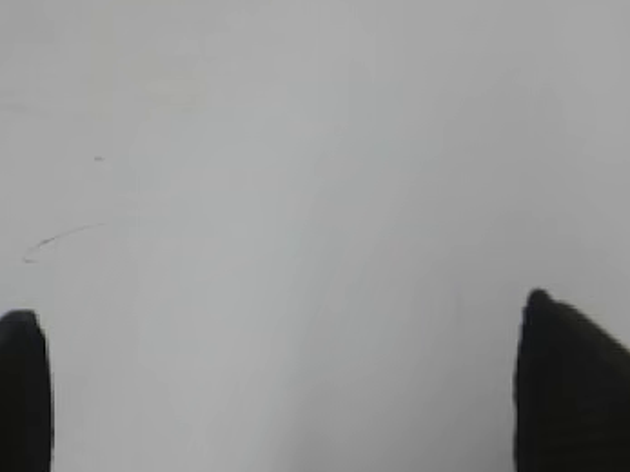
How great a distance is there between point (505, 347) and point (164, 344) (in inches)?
5.28

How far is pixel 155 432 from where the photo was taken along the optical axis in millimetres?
339

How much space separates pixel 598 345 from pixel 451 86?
33.4 cm

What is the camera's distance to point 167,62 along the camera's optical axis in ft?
1.428

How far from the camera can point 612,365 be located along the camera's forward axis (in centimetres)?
9.7

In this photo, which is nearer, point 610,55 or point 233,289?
point 233,289

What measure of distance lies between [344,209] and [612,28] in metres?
0.170

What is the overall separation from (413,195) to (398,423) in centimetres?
10.3

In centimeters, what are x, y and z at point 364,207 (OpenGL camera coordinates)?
(2.1, 1.2, -38.8)

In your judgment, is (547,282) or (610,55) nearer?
(547,282)

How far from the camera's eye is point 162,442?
13.25 inches

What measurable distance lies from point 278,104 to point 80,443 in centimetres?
17.7

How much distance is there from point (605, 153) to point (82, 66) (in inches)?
9.92

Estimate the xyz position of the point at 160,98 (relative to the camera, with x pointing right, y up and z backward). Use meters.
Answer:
(-0.074, 0.066, -0.424)

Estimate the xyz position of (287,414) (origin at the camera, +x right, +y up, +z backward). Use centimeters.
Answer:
(-1.0, -6.7, -34.1)

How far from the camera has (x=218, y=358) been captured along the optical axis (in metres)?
0.353

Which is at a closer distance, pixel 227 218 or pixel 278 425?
pixel 278 425

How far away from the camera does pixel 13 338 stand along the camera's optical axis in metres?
0.105

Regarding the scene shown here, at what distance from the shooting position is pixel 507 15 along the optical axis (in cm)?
44.6

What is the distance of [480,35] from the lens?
1.441 ft

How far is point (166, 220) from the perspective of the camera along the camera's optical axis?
387mm
